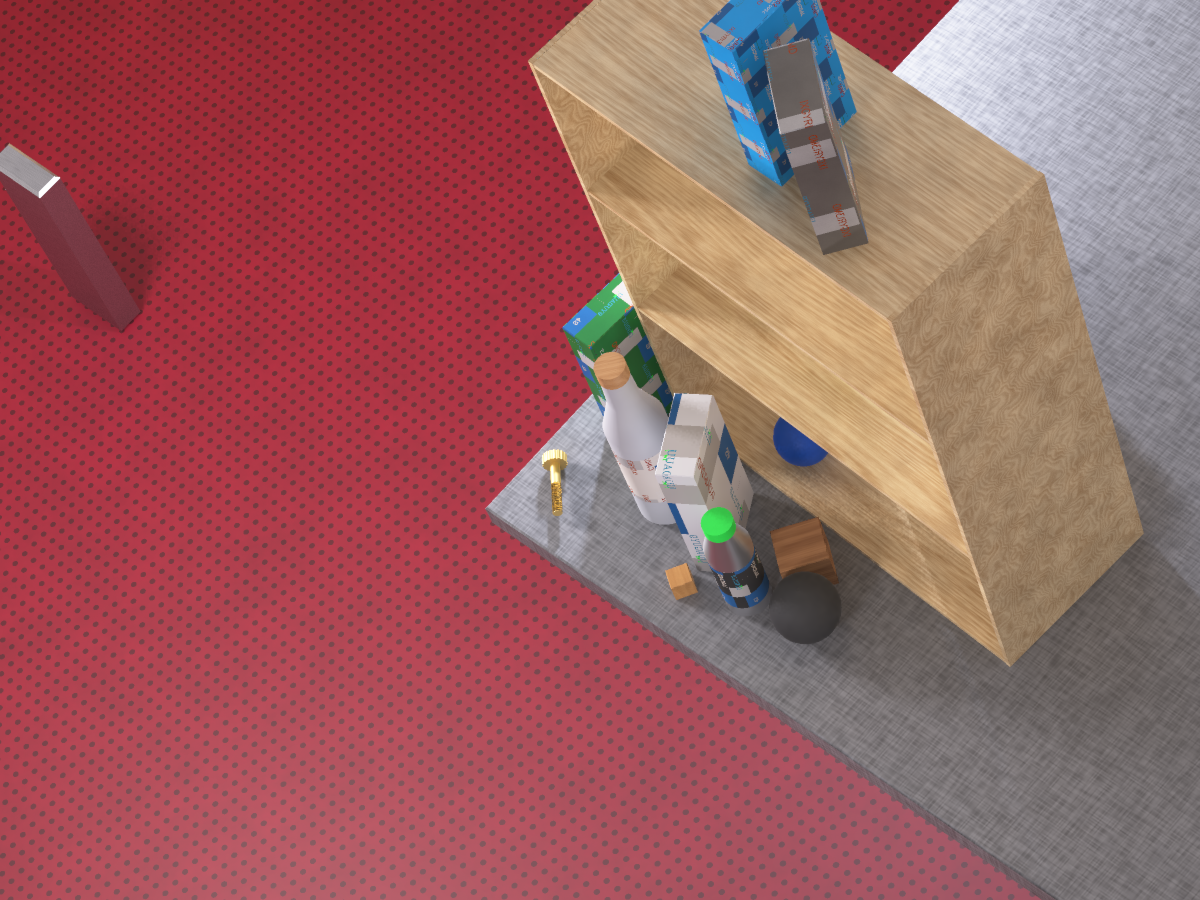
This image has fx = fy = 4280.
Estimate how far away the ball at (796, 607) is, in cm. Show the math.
Physical size ≈ 6.6 cm
Opposite edges: (769, 607), (841, 607)
Size in the image = 841 - 769 = 72 px
Depth = focal length · physical size / size in the image = 4280 · 6.6 / 72 = 392.3 cm
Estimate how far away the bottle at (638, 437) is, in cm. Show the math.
Physical size ≈ 5.2 cm
Opposite edges: (609, 442), (664, 434)
Size in the image = √((664 - 609)² + (442 - 434)²) = 56 px
Depth = focal length · physical size / size in the image = 4280 · 5.2 / 56 = 397.4 cm
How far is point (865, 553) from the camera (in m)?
3.97
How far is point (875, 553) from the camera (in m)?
3.97
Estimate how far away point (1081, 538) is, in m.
3.84
